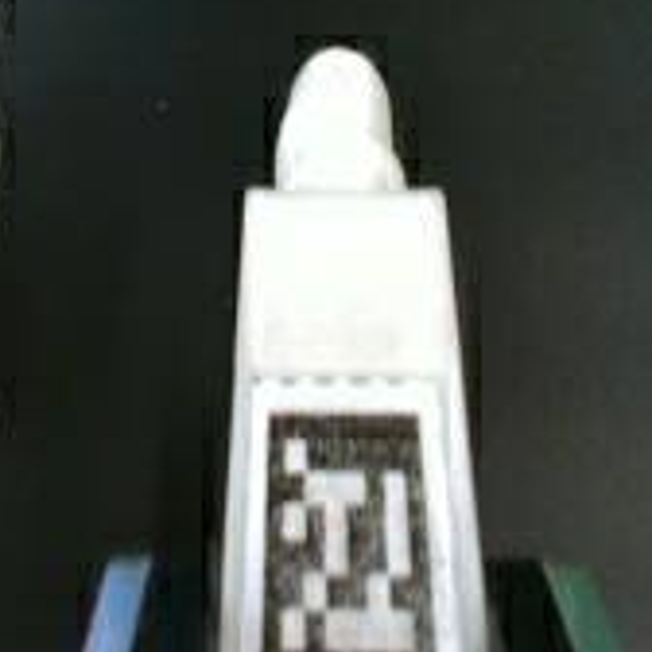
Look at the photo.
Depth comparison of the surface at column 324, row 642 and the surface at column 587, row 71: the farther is the surface at column 587, row 71.
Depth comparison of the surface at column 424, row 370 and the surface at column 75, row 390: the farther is the surface at column 75, row 390.
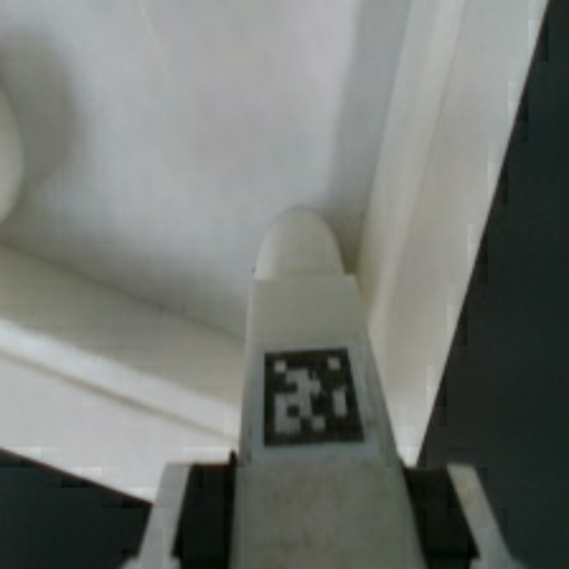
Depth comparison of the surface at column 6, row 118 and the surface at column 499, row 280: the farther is the surface at column 499, row 280.
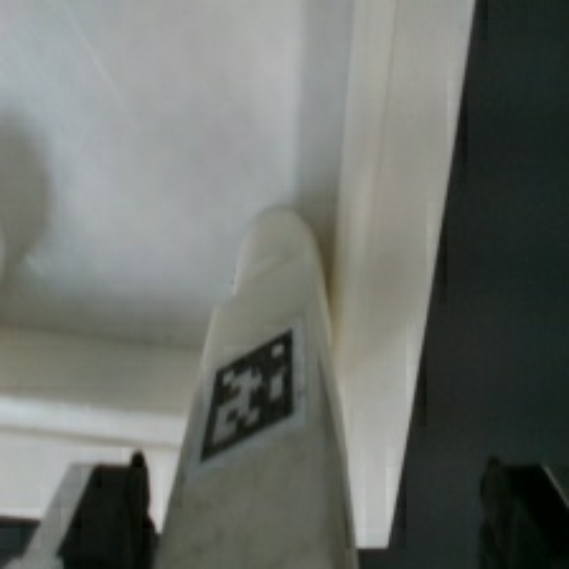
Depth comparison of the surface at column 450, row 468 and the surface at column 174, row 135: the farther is the surface at column 450, row 468.
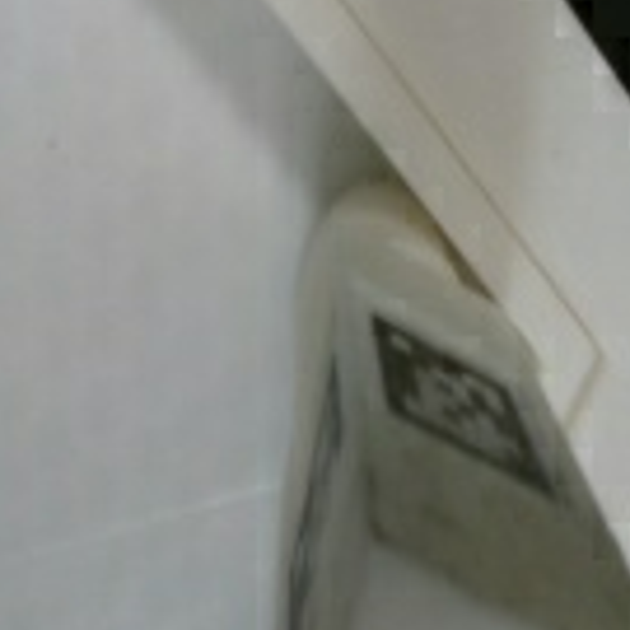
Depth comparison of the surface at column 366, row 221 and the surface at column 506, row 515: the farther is the surface at column 366, row 221.
